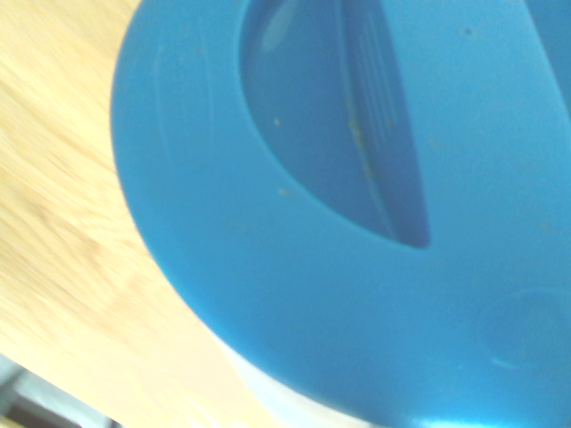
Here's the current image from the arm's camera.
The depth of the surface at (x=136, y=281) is 38.2 centimetres.
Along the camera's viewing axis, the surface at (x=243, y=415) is 41.1 centimetres out.
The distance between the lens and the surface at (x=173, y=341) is 39.4 centimetres.
